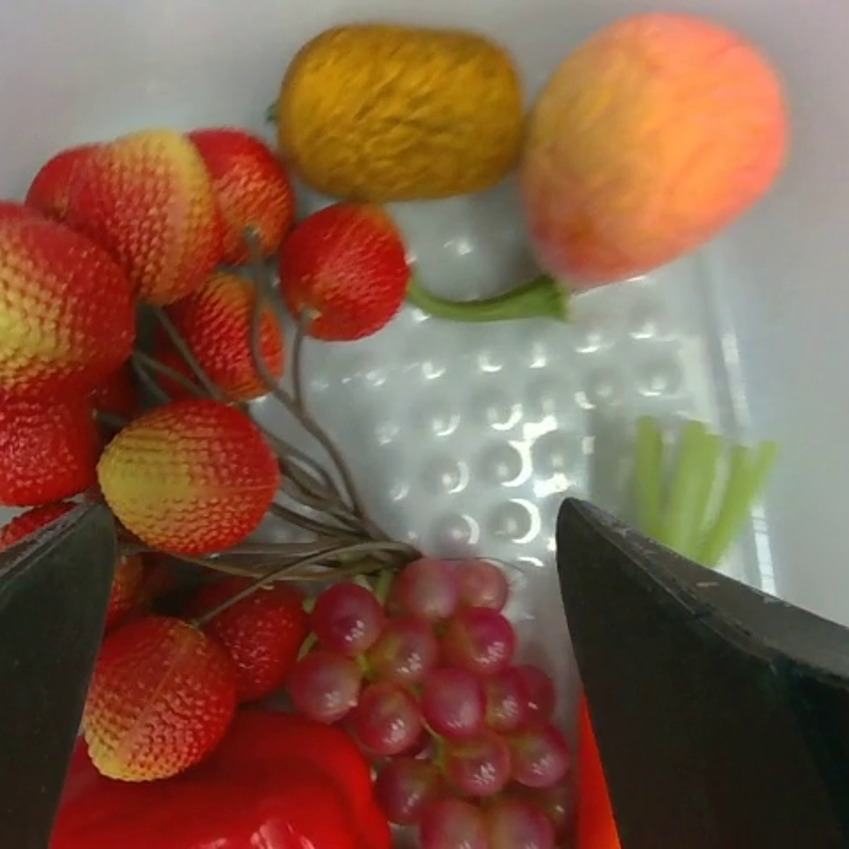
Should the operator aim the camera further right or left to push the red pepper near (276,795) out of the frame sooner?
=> Right
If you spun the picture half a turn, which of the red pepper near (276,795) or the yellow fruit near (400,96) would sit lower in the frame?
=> The yellow fruit
